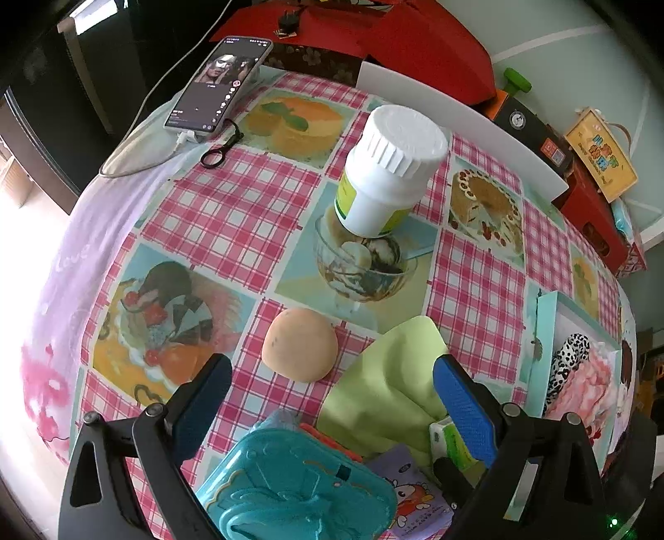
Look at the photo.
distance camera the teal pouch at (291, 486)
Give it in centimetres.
Roughly 7.6 cm from the viewpoint.
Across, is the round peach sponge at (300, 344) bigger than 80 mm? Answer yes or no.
No.
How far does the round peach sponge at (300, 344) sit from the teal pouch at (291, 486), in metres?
About 0.093 m.
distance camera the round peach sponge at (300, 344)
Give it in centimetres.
Roughly 16.0 cm from the viewpoint.
